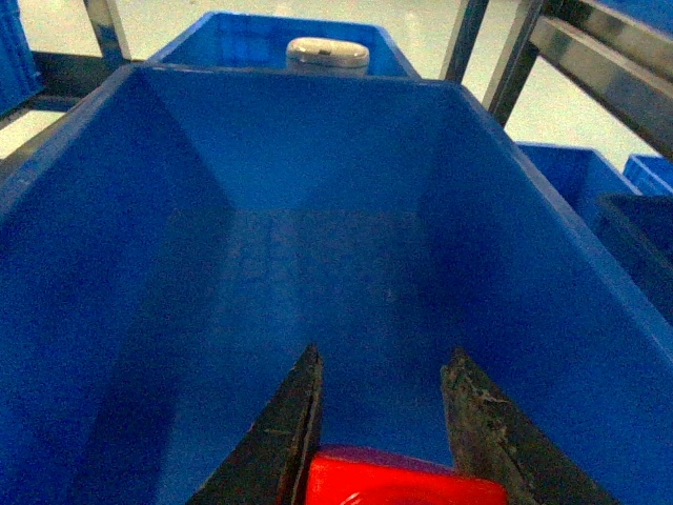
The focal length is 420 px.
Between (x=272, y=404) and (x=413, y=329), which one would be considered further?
(x=413, y=329)

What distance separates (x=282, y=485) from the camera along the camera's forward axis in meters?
0.061

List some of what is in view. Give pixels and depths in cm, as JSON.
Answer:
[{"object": "red block", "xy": [405, 477], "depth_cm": 7.0}]

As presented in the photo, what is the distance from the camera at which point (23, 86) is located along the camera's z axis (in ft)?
2.577

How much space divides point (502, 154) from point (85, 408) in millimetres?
380

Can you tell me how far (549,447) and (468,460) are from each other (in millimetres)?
20

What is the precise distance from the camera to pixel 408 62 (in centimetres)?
62.5

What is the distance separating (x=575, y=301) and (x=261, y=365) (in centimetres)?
25.4

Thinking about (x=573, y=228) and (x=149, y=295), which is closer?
(x=573, y=228)

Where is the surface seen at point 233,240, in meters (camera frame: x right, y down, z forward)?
(-0.128, -0.026, 0.491)

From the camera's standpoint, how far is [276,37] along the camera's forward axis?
2.702 ft

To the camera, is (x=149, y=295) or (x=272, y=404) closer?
(x=272, y=404)

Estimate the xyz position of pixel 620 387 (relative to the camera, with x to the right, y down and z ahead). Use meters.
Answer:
(0.145, 0.065, 0.217)

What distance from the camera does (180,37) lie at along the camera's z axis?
61.8 centimetres

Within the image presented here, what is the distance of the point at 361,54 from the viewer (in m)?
0.691

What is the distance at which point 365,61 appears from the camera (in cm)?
69.1

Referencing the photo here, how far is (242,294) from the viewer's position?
1.421ft
